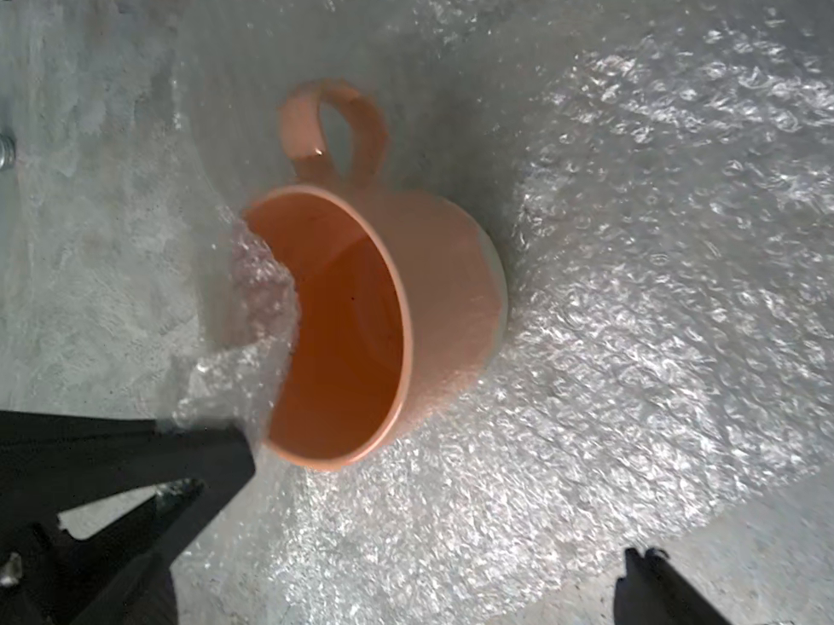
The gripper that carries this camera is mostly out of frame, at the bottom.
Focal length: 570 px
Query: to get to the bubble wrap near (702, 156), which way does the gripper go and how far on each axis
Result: right by 11.4cm, up by 2.6cm, forward by 14.2cm
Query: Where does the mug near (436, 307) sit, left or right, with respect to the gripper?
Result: right
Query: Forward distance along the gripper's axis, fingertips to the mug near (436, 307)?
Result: 10.0cm
